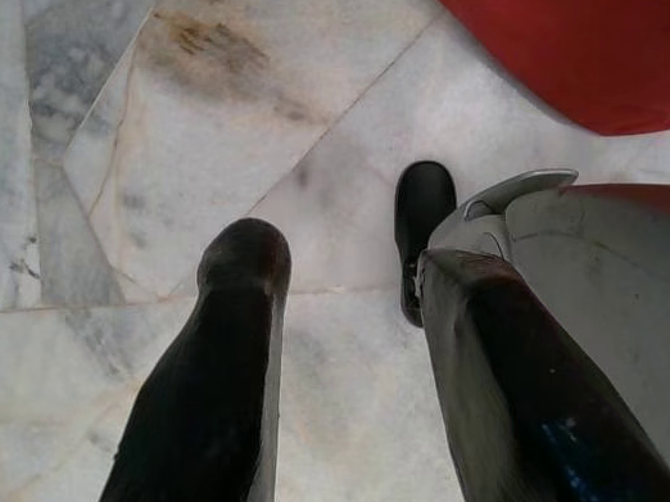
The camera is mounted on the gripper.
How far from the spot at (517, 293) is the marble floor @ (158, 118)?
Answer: 24.3 inches
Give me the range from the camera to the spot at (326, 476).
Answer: 27.1 inches
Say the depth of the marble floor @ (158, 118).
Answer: 24.5 inches
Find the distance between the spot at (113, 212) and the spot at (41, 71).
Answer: 7.7 inches
